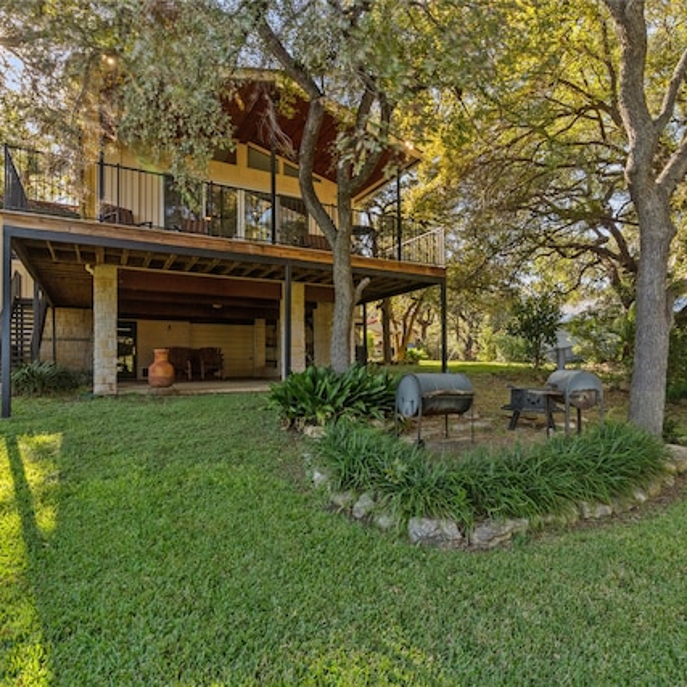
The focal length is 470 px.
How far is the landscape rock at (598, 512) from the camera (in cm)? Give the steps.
Edges: (580, 511), (613, 511)
Actual size: about 27.1 cm
Apparent size = 613 - 580 = 33 px
Distance from the camera = focal length * actual size / apparent size = 470 * 27.1 / 33 = 386.0 cm
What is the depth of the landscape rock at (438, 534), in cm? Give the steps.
Edges: (407, 531), (462, 534)
Actual size: about 40.6 cm
Apparent size = sqrt((462 - 407)^2 + (534 - 531)^2) = 55 px
Distance from the camera = focal length * actual size / apparent size = 470 * 40.6 / 55 = 346.9 cm
